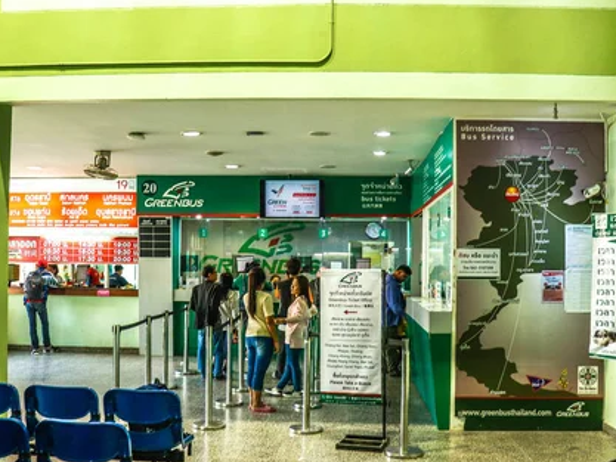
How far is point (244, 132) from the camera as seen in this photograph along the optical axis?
7.49m

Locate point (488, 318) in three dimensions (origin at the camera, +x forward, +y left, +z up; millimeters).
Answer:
(6248, -1594, -772)

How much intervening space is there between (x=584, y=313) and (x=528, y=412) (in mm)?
1006

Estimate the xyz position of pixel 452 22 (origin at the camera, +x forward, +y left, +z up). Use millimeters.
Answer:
(5809, -1174, 1686)

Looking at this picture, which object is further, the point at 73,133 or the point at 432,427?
the point at 73,133

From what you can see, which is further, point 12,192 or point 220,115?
point 12,192

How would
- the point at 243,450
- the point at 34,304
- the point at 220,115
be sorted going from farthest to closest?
the point at 34,304
the point at 220,115
the point at 243,450

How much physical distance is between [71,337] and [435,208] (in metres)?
6.48

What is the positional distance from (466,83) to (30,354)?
816cm

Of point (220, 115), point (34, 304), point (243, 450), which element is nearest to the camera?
point (243, 450)

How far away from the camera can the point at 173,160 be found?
9.58 metres

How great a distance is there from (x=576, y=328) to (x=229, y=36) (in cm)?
391

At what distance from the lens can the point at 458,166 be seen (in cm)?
635

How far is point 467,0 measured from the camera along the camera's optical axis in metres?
5.84

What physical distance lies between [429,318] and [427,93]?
196cm

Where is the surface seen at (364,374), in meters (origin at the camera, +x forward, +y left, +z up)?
(5.90, -0.47, -1.20)

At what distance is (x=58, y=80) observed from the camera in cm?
599

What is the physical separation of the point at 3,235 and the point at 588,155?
5.15m

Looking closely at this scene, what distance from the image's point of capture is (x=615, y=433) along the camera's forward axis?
5990 mm

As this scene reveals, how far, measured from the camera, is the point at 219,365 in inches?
345

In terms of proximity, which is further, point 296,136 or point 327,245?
point 327,245

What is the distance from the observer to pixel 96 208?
39.5ft

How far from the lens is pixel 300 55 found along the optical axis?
19.0 ft
